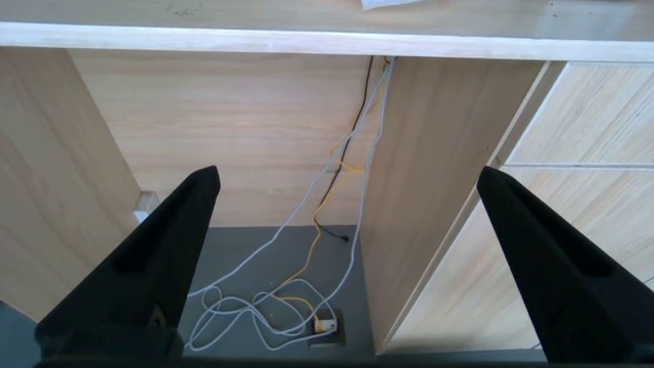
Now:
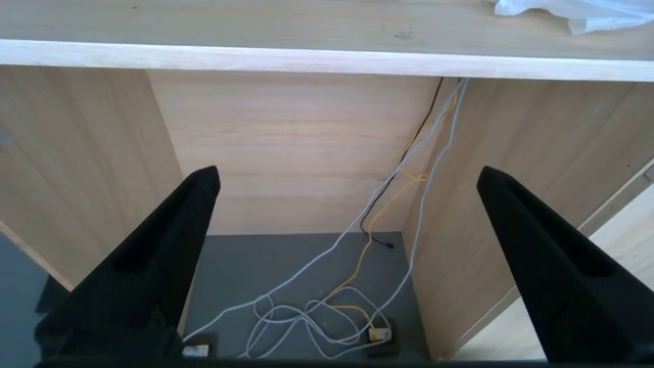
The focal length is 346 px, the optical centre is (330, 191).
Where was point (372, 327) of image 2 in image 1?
[316, 318]
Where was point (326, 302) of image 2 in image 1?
[274, 293]
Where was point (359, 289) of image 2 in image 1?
[309, 281]
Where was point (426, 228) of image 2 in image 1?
[372, 221]
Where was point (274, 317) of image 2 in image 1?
[221, 308]
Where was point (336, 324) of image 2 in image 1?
[282, 315]
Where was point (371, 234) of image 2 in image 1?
[327, 227]
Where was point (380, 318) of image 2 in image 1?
[327, 309]
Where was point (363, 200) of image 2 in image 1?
[314, 193]
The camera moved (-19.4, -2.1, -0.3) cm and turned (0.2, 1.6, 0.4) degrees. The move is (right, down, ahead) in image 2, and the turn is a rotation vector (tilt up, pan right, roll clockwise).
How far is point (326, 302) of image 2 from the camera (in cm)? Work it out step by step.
In image 1: (274, 293)
Lens distortion: small
Corrected for the turn = (274, 293) rotated by (-0.2, -1.6, -0.4) degrees = (265, 295)
Parallax in x = 265 - 326 = -61 px
Pixels from centre = 265 - 330 = -65 px
Depth = (focal length · move right - pixels from centre · move ahead) / parallax = (346 · (-19.4) - (-65) · (-0.3)) / (-61) = (-6712.4 - 19.5) / (-61) = -6731.9 / (-61) = 110.4 cm
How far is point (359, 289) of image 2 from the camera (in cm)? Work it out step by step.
In image 1: (309, 281)
Lens distortion: small
Corrected for the turn = (309, 281) rotated by (-0.2, -1.6, -0.4) degrees = (300, 283)
Parallax in x = 300 - 359 = -59 px
Pixels from centre = 300 - 330 = -30 px
Depth = (focal length · move right - pixels from centre · move ahead) / parallax = (346 · (-19.4) - (-30) · (-0.3)) / (-59) = (-6712.4 - 9) / (-59) = -6721.4 / (-59) = 113.9 cm
